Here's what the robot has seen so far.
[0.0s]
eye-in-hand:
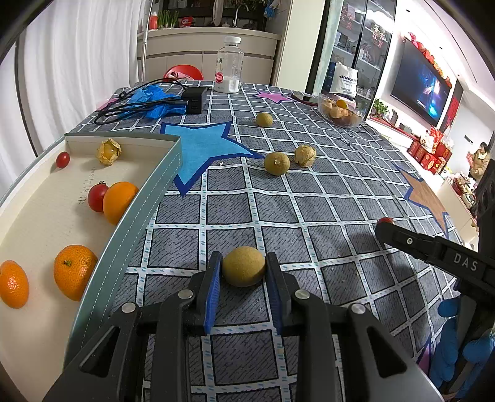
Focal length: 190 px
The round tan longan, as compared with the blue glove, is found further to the right in the image.
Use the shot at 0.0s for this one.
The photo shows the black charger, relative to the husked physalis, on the right.
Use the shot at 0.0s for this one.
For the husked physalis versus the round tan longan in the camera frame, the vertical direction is up.
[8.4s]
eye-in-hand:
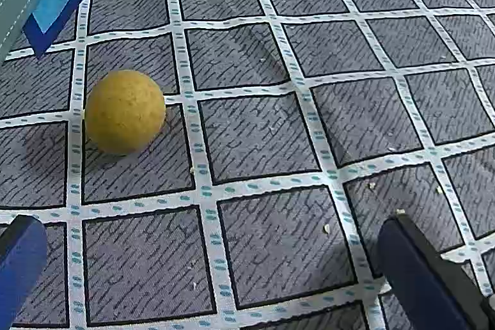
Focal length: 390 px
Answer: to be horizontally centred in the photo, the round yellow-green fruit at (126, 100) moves right.
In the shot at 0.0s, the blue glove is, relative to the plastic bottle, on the left.
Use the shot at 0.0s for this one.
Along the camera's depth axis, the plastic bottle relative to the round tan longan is farther.
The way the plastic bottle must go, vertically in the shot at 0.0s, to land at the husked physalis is down.
